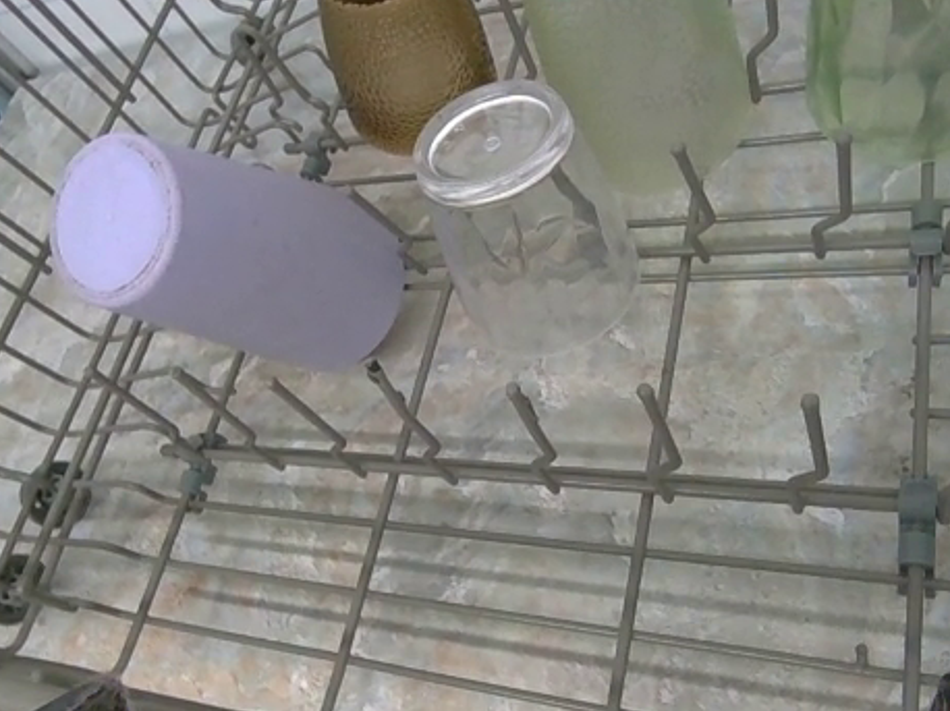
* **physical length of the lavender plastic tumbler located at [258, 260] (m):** 0.14
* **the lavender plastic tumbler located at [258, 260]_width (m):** 0.07
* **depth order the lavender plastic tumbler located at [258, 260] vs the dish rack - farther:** dish rack
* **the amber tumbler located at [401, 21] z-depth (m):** 0.32
